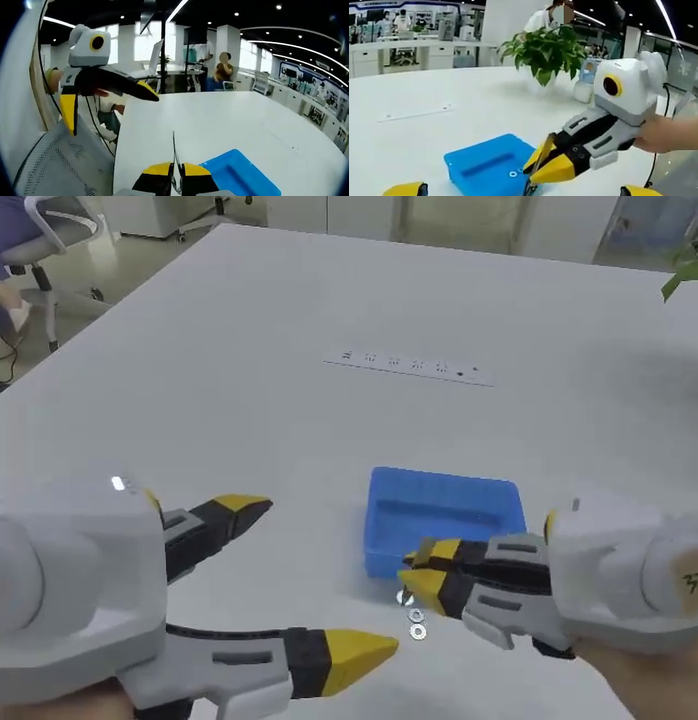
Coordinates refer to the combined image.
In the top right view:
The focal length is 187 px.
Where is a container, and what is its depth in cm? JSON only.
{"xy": [484, 172], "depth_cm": 34.0}
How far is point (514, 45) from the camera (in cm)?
80.2
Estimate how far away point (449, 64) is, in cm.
256.3
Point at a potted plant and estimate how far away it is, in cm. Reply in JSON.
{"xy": [545, 50], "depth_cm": 72.3}
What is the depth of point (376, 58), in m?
1.78
